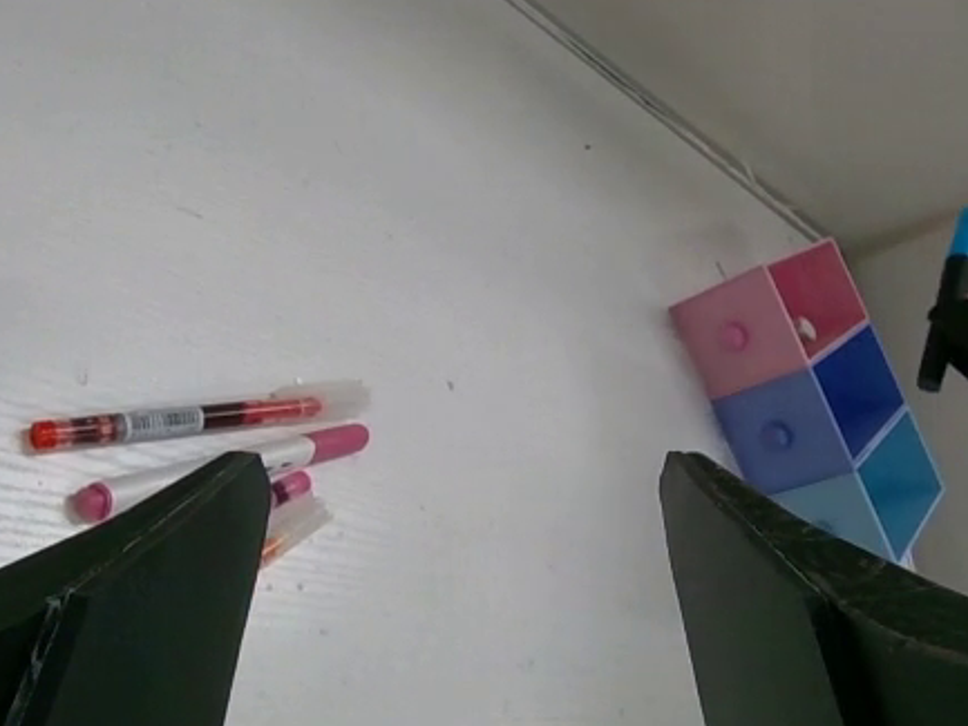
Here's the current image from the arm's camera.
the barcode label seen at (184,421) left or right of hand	left
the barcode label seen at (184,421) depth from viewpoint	31.8 centimetres
